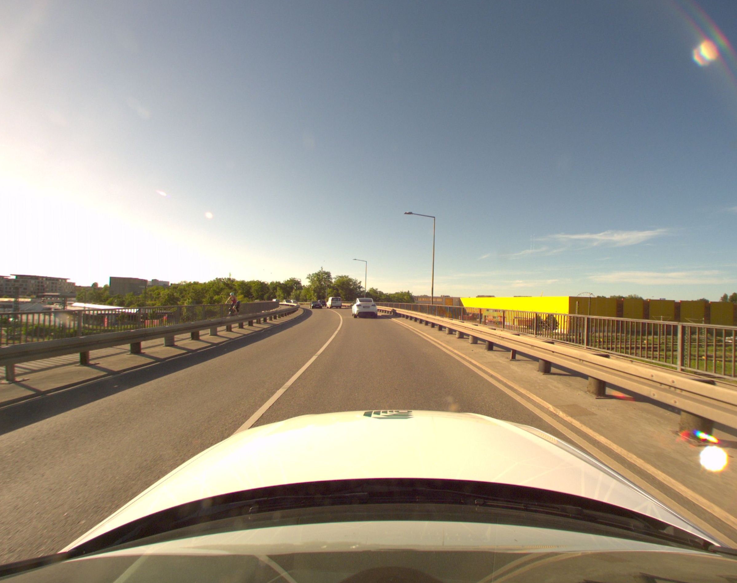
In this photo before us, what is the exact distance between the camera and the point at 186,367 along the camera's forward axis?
23.2ft

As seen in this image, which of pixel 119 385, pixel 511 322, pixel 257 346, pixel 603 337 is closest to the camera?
pixel 119 385

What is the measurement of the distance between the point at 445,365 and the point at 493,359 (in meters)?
1.18

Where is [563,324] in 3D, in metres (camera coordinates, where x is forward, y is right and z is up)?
(8.97, 6.12, -1.03)

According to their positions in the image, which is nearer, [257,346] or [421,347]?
[421,347]

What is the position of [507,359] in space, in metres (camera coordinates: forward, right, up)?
(6.72, 3.25, -1.55)

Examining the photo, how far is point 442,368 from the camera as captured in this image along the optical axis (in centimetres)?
640

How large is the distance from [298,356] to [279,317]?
1540cm

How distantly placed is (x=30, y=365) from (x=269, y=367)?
4.54 m

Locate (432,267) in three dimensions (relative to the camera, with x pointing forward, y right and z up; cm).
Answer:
(2533, 555, 202)

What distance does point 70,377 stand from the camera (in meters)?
6.04

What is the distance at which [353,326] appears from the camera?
53.6ft

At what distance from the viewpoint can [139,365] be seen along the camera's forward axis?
7261mm

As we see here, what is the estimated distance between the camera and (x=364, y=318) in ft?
76.3

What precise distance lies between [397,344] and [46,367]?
27.6 ft

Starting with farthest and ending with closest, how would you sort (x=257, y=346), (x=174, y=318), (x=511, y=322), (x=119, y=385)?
(x=174, y=318)
(x=511, y=322)
(x=257, y=346)
(x=119, y=385)

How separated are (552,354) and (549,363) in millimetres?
769

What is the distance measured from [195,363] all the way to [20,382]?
9.02ft

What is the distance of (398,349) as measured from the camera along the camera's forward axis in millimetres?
9029

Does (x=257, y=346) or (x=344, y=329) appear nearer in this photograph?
(x=257, y=346)

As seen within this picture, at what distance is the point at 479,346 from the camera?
8.49 m

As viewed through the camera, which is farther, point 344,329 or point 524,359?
point 344,329

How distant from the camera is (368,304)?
2324cm
